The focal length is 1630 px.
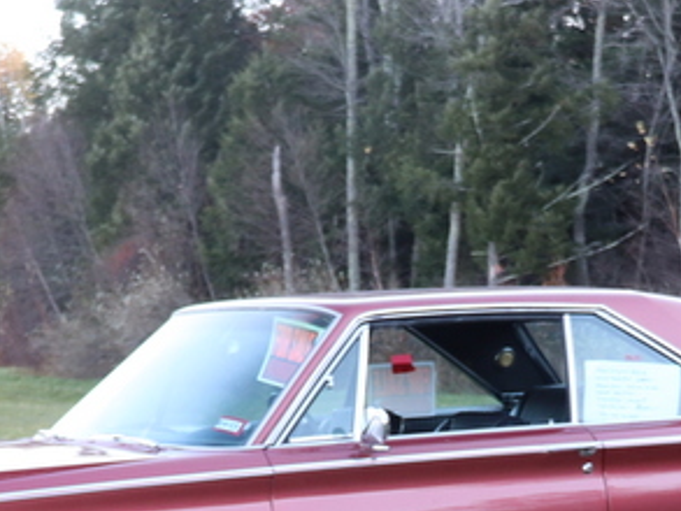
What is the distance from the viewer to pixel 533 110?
3928cm

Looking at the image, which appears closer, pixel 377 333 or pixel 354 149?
pixel 377 333

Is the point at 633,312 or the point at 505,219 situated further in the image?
the point at 505,219

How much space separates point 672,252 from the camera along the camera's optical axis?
43.3 meters

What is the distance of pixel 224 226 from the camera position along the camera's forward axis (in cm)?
4682

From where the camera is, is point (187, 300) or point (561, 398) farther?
point (187, 300)

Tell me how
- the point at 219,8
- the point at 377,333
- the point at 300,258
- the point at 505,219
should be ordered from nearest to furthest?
the point at 377,333 → the point at 505,219 → the point at 300,258 → the point at 219,8

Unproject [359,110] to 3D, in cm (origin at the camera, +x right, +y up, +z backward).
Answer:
(51, 394, -4489)

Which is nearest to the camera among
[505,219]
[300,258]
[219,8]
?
[505,219]

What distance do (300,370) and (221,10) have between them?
50.4 m

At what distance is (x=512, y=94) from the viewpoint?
3875cm

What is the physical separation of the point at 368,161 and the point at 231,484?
39159 millimetres

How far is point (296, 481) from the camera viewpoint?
17.0 ft

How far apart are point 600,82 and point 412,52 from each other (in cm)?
555

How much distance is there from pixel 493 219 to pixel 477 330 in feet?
106

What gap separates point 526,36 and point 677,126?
15.5 ft

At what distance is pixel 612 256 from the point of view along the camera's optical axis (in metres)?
42.7

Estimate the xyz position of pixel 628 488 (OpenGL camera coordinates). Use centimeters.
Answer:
(101, -82, -565)

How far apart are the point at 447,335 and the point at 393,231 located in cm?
3873

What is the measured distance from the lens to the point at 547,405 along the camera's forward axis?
5946mm

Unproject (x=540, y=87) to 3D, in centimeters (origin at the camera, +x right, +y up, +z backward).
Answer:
(475, 398, -3901)

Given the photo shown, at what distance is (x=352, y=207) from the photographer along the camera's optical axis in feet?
141

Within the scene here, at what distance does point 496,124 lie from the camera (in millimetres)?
38668
